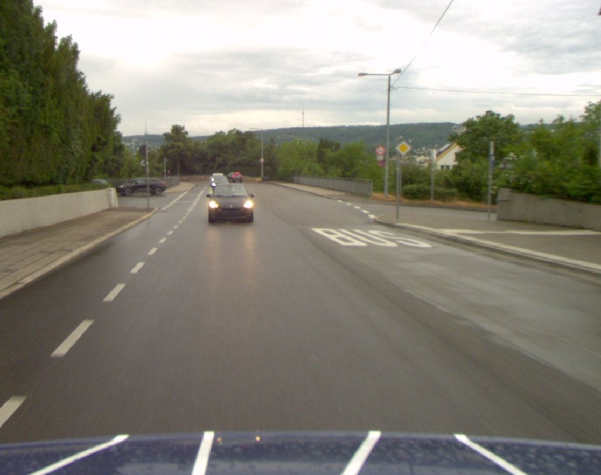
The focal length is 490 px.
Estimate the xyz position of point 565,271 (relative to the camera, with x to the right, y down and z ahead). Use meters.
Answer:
(4.39, 0.52, 9.58)

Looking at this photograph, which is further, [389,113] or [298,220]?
[389,113]

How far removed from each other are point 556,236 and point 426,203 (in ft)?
60.5

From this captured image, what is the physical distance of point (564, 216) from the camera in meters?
16.8

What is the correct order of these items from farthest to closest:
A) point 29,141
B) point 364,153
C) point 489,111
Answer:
1. point 364,153
2. point 489,111
3. point 29,141

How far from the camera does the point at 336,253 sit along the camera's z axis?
11.4 metres

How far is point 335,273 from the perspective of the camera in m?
8.97

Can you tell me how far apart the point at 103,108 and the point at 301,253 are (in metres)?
13.8

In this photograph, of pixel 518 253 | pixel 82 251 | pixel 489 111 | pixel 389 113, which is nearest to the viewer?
pixel 82 251

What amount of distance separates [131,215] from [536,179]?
15.3 metres

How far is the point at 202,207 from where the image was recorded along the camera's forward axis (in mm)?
27745

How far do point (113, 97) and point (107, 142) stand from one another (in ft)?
7.37

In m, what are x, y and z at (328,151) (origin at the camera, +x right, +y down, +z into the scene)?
(3.18, -11.83, 68.10)

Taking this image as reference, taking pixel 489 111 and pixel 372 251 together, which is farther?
pixel 489 111

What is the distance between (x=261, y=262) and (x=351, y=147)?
58845 mm

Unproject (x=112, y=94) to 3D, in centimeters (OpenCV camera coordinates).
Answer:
(-843, -631, 2017)

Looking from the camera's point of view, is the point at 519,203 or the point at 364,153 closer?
the point at 519,203

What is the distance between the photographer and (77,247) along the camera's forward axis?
10.9 meters

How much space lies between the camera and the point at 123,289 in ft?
24.3

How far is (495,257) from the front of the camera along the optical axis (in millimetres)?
11512

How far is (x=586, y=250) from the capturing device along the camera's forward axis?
495 inches

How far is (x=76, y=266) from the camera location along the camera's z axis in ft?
30.0

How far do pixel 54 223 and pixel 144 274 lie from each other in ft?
27.7
